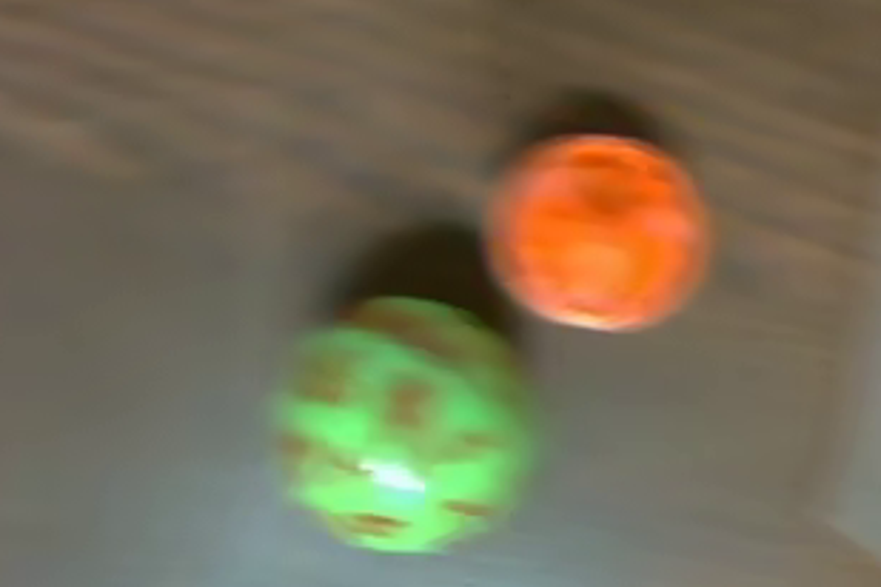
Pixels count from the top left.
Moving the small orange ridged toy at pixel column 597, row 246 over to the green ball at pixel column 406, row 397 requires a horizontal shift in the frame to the left.
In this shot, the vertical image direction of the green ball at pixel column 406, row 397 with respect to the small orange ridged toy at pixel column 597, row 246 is down.
